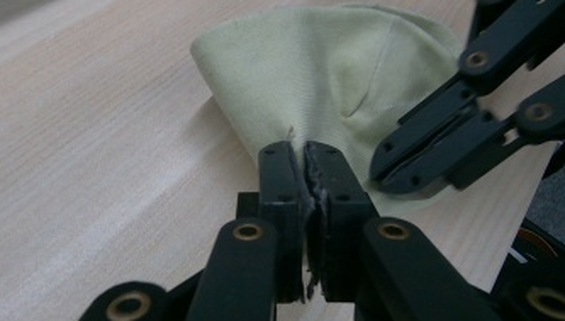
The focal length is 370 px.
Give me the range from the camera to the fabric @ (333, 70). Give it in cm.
12.7
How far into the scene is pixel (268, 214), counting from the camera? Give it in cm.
7.3
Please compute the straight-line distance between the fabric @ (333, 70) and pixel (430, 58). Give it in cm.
4.0
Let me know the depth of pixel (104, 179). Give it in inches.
4.9
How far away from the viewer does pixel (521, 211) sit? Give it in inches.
6.1
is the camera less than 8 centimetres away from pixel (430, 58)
no
